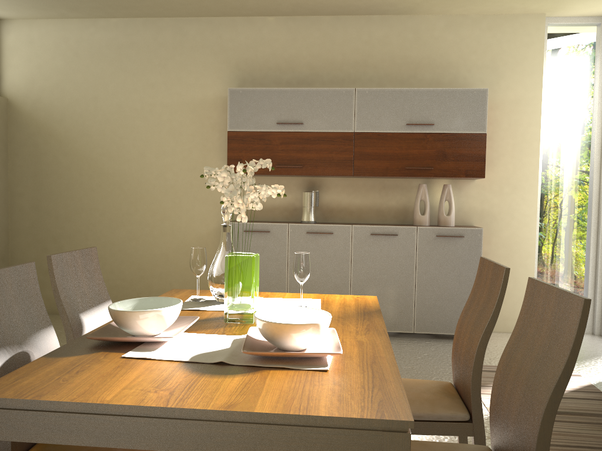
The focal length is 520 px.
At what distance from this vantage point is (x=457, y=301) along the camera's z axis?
15.3 ft

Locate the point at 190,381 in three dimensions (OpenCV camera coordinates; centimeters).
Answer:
(-27, 39, 129)

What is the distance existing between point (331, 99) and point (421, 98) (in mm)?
799

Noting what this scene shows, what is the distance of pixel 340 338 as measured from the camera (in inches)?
67.9

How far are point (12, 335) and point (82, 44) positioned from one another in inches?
174

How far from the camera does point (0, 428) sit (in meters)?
1.18

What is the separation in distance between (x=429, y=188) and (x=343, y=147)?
0.96m

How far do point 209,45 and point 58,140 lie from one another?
1.81 metres

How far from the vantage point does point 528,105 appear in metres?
4.86

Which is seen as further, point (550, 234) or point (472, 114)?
point (550, 234)

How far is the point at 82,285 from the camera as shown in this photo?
2156 millimetres

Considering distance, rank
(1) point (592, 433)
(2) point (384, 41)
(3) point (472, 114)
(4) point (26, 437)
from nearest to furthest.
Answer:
(4) point (26, 437), (1) point (592, 433), (3) point (472, 114), (2) point (384, 41)

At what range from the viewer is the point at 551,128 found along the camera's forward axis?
16.3ft

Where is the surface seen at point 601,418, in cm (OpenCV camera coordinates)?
(175, 112, 303)

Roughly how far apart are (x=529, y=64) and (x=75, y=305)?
14.7ft

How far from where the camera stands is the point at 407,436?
110 cm

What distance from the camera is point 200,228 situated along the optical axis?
5193mm

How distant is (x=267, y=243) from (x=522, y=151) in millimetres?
2537

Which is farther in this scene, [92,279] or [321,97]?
[321,97]

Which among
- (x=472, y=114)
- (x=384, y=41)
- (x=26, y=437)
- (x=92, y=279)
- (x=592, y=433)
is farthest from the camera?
(x=384, y=41)

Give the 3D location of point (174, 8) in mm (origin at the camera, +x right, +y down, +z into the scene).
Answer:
(-1181, -2026, 4862)

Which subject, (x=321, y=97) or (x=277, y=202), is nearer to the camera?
(x=321, y=97)

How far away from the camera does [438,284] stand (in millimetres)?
4677
